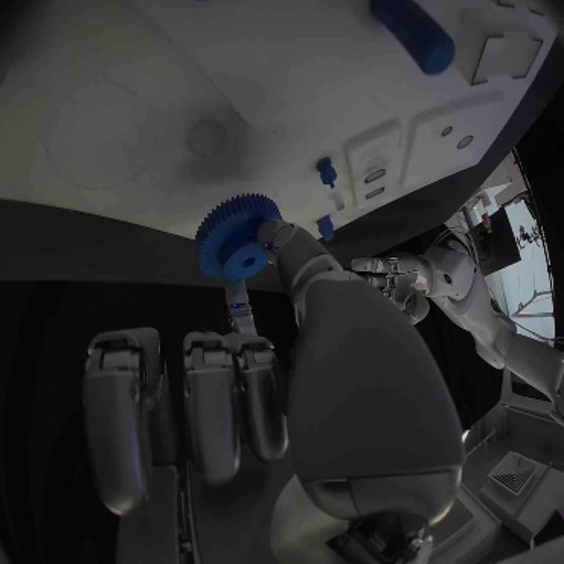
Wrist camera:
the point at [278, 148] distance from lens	14.2 cm
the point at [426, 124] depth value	13.6 cm
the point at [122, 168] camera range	9.8 cm
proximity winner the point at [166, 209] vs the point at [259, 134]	the point at [259, 134]
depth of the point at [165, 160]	11.1 cm
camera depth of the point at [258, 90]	8.9 cm
